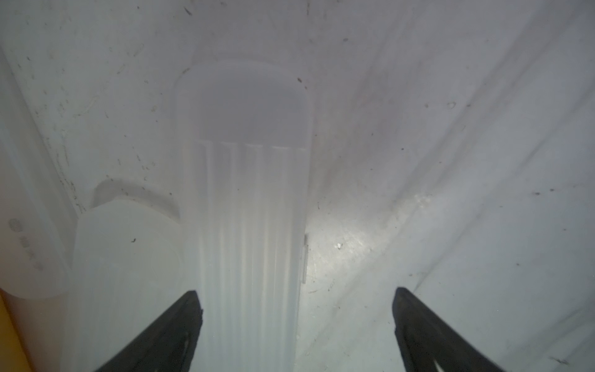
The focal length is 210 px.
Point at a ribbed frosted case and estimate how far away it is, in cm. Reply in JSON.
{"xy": [242, 109], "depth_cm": 12.3}
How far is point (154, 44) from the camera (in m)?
0.120
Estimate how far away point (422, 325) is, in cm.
7.3
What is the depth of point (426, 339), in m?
0.072
